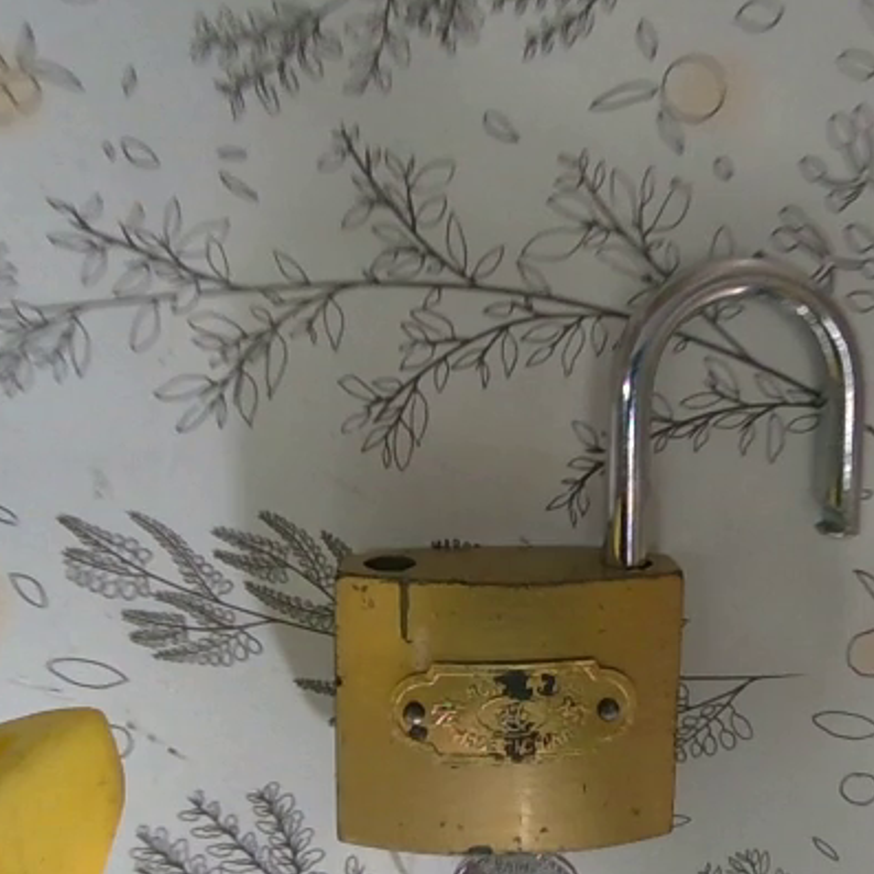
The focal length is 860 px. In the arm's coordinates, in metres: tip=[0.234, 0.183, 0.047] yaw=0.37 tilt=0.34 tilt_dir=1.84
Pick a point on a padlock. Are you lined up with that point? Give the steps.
Padlock: pixel (511, 672)
Going straight down, the gripper lands at: (505, 678)
Offset right in the picture ~ 0.001 m
Offset up in the picture ~ 0.001 m
Picture right, in the arm's axes = (cos(yaw), sin(yaw)) = (cos(0.37), sin(0.37)) = (0.932, 0.362)
Picture up, in the arm's axes = (-sin(yaw), cos(yaw)) = (-0.362, 0.932)
Move = offset right * picture right + offset up * picture up = 0.001 * (0.932, 0.362) + 0.001 * (-0.362, 0.932) = (0.001, 0.001) m
Target = tip + move = (0.234, 0.183) + (0.001, 0.001) = (0.235, 0.184) m
Length of the move = sqrt(0.001**2 + 0.001**2) = 0.001 m
Lined up (within 0.02 m)? 0.001 < 0.02, so yes
